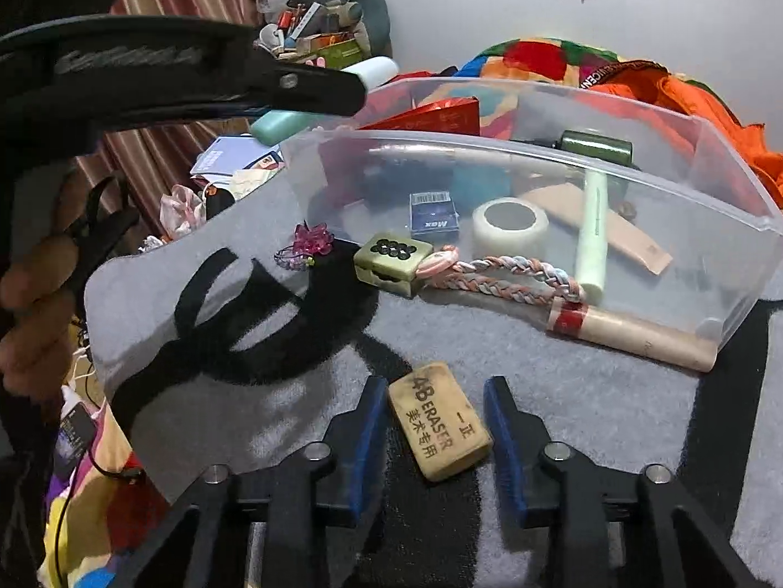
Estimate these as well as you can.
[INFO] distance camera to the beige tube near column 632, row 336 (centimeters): 12.6
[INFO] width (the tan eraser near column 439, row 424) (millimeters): 24
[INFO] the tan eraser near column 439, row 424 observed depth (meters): 0.105
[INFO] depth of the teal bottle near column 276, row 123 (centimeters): 10.6
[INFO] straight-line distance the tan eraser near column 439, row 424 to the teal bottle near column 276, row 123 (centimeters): 12.3
